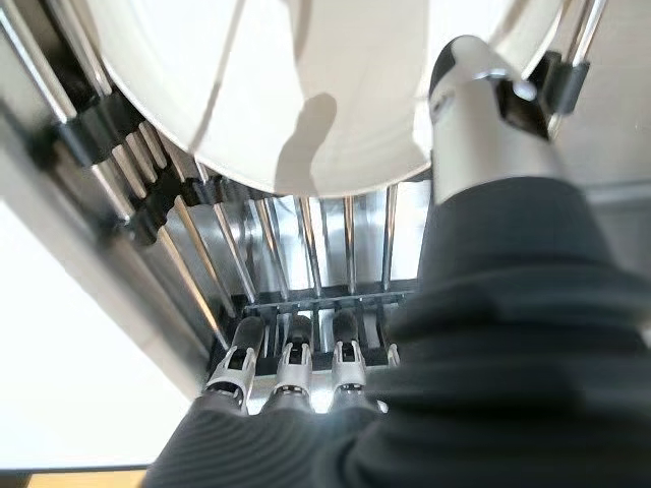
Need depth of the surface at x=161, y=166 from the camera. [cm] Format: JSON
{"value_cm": 18.7}

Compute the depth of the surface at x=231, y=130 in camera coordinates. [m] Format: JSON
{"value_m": 0.172}

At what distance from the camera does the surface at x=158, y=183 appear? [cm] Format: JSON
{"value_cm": 17.9}

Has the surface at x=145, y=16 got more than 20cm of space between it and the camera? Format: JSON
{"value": false}

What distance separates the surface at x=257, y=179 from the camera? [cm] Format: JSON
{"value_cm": 17.8}

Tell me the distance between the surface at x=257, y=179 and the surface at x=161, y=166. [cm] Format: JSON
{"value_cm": 6.0}

